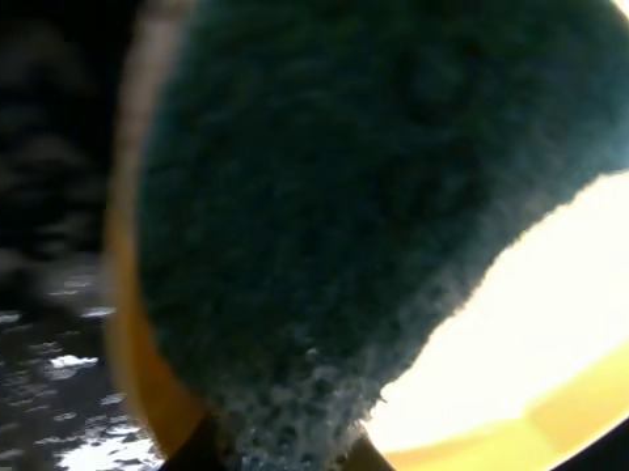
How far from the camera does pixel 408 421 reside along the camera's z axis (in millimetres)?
135

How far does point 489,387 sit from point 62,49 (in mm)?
151

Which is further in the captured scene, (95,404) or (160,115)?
(95,404)

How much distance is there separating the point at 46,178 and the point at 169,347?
0.038 m

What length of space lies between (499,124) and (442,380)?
0.078 meters

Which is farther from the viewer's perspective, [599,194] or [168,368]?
[599,194]

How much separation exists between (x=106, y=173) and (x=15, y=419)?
2.20 inches

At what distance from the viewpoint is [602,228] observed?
130 millimetres

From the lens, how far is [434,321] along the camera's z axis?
11.8 centimetres

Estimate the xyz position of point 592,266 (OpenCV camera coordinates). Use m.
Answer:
(0.085, 0.009, 0.137)

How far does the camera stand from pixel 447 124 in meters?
0.090

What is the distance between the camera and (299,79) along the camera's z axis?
0.231ft

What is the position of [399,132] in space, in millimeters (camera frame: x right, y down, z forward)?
(16, -20, 85)

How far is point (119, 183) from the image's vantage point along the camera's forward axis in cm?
6.5

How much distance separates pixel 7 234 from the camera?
0.201ft

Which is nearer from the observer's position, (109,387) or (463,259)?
(109,387)

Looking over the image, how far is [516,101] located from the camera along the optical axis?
3.77 inches

